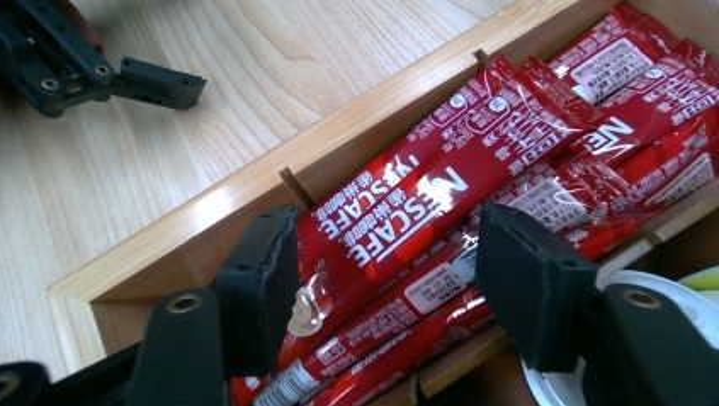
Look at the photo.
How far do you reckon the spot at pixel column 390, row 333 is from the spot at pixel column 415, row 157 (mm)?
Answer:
It comes to 54 millimeters.
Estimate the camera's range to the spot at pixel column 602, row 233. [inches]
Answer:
It's 3.7 inches away.
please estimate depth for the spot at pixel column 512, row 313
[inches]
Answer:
Around 2.9 inches.
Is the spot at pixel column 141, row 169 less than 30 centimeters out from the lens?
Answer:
yes
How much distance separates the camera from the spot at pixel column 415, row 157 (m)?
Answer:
Roughly 0.114 meters from the viewpoint.
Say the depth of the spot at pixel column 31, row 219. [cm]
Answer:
The depth is 20.6 centimeters.
